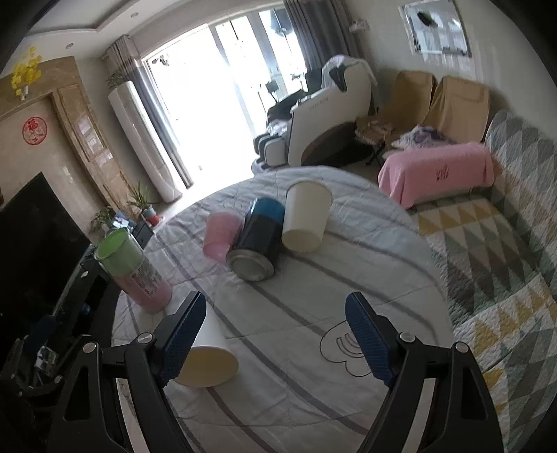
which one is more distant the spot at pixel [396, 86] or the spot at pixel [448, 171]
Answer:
The spot at pixel [396, 86].
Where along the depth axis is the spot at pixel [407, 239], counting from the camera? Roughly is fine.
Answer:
25 cm.
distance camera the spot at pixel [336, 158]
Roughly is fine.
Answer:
176 cm.
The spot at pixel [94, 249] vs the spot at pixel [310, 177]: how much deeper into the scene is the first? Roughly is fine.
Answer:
97 cm.
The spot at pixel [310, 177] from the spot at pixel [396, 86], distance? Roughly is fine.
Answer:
179 cm.
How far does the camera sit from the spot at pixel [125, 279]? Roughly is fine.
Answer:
24 cm.
